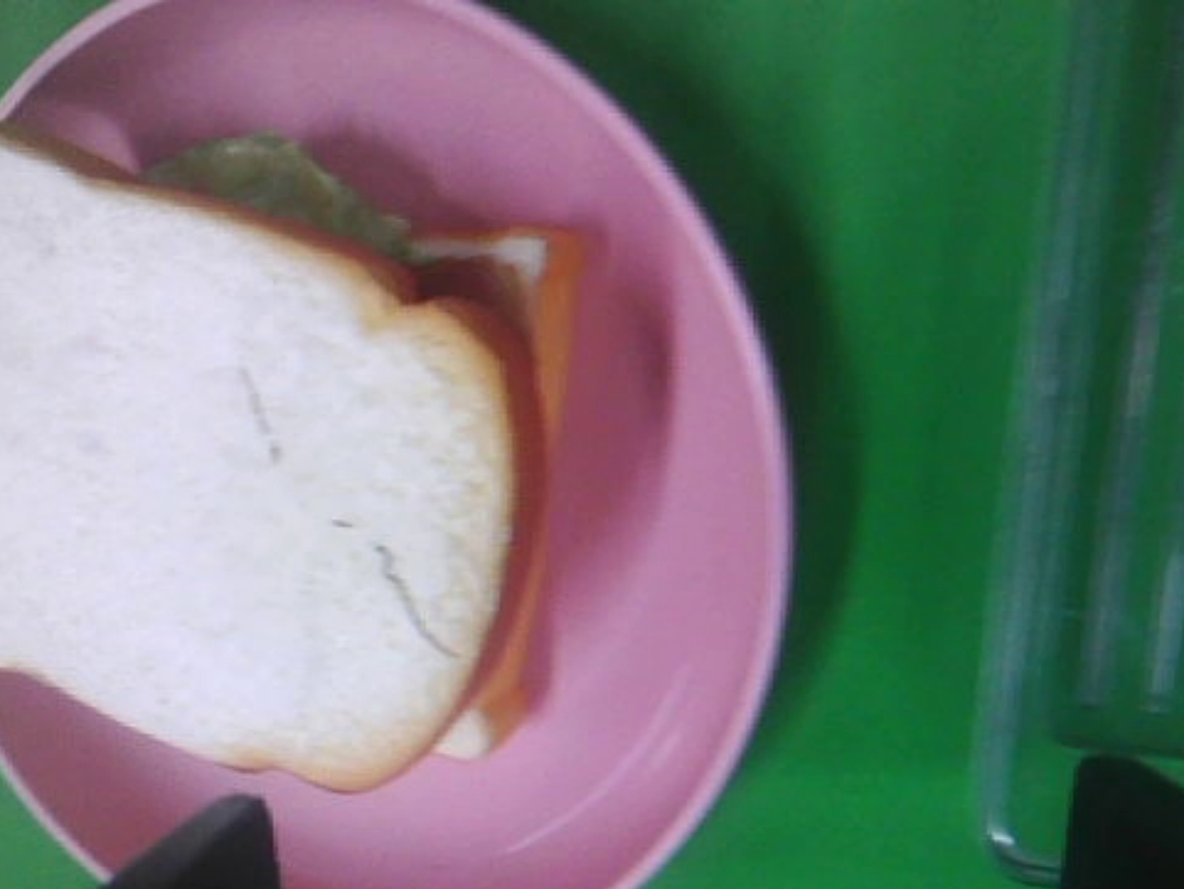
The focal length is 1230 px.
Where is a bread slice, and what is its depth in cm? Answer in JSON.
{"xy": [208, 469], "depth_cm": 22.2}
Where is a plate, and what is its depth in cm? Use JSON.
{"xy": [454, 872], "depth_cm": 27.8}
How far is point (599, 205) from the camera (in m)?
0.239
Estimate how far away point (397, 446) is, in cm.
21.4
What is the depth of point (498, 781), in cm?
28.0
